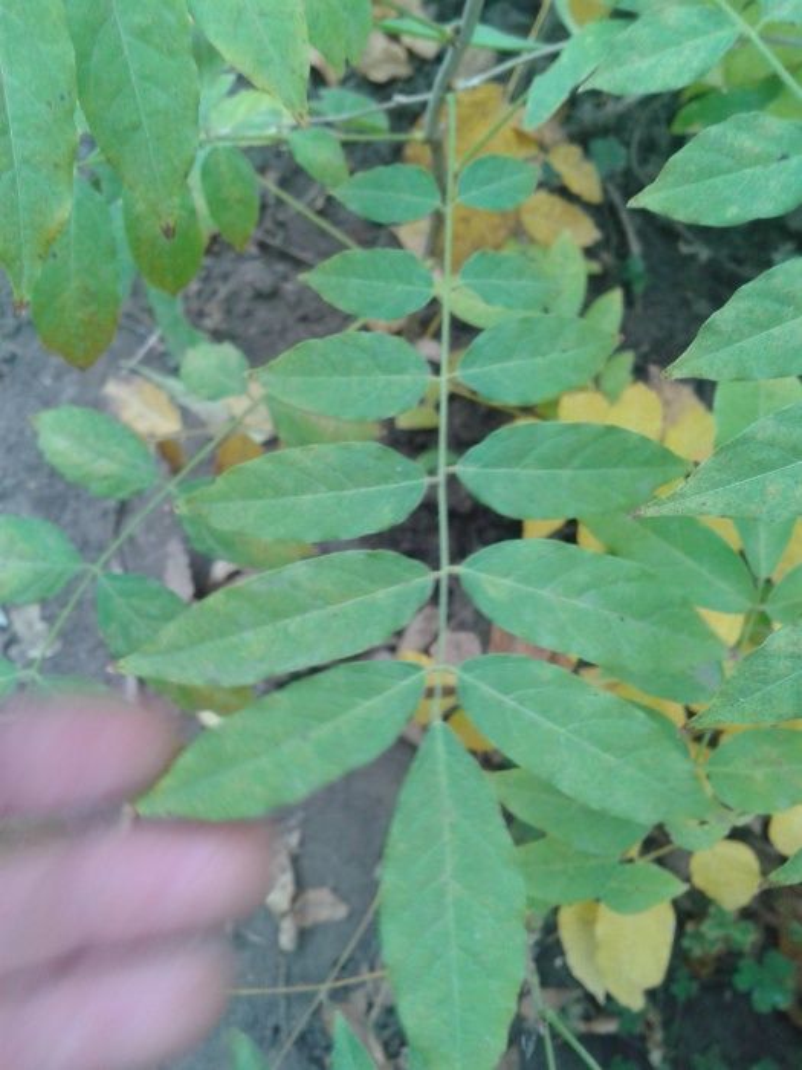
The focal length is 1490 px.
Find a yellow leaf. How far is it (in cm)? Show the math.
Pixel: (634, 951)
Opposite edges: (622, 1003), (643, 911)
Apparent size = sqrt((643 - 622)^2 + (1003 - 911)^2) = 94 px
True size ≈ 2.3 cm
Distance = focal length * true size / apparent size = 1490 * 2.3 / 94 = 36.5 cm
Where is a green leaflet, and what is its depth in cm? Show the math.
Pixel: (289, 621)
Opposite edges: (124, 670), (430, 575)
Apparent size = sqrt((430 - 124)^2 + (670 - 575)^2) = 320 px
True size ≈ 5.8 cm
Distance = focal length * true size / apparent size = 1490 * 5.8 / 320 = 27.0 cm
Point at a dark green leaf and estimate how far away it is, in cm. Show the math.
Pixel: (451, 911)
Opposite edges: (442, 725), (460, 1067)
Apparent size = sqrt((460 - 442)^2 + (1067 - 725)^2) = 342 px
True size ≈ 5.8 cm
Distance = focal length * true size / apparent size = 1490 * 5.8 / 342 = 25.3 cm
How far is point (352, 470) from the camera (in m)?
0.294
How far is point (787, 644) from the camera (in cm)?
24.9
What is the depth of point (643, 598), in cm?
27.9
